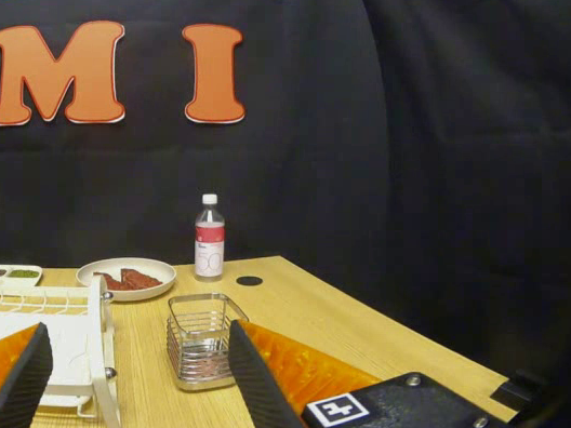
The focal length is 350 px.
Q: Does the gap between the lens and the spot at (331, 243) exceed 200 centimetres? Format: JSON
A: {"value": false}
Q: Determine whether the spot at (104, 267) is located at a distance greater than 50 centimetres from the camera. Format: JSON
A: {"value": true}
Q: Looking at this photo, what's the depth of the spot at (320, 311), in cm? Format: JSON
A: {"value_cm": 57.0}
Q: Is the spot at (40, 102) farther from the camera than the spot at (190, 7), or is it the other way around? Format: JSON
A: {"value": "spot at (190, 7)"}
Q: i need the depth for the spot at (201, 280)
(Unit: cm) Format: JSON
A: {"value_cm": 68.6}
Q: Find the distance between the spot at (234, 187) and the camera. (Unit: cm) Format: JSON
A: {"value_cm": 87.3}
